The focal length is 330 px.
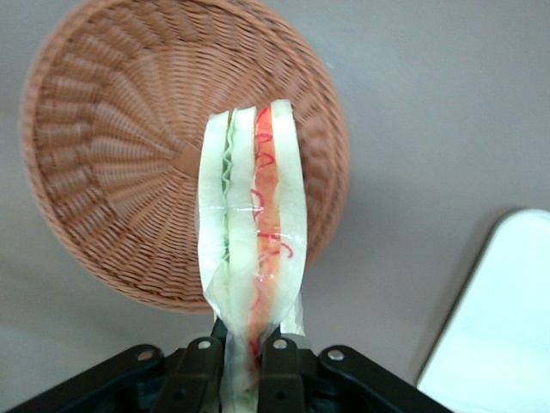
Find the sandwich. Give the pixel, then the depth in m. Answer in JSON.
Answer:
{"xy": [254, 232], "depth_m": 0.140}

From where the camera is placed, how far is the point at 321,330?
39.3cm

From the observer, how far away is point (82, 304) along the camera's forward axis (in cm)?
40.8

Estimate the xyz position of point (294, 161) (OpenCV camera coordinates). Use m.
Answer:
(0.008, -0.023, 0.158)

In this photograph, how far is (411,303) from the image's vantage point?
0.37 metres

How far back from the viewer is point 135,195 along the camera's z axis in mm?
347

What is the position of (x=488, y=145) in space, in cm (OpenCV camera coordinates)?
(20.4, -6.3, 32.0)

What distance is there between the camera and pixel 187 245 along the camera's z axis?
0.36 m

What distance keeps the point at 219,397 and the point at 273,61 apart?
0.26 m

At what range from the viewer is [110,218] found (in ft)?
1.16

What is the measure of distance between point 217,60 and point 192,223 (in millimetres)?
162

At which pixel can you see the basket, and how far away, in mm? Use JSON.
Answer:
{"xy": [113, 155], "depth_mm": 339}

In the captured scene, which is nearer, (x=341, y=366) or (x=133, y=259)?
(x=341, y=366)

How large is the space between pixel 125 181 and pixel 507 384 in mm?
492

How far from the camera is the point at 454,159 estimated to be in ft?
1.07

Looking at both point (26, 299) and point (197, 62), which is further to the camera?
point (26, 299)

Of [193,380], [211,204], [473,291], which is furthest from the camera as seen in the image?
[473,291]

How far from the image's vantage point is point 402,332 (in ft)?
1.26

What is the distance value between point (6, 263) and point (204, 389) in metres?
0.44

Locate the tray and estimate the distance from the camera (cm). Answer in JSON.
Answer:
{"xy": [498, 319], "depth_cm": 37.0}
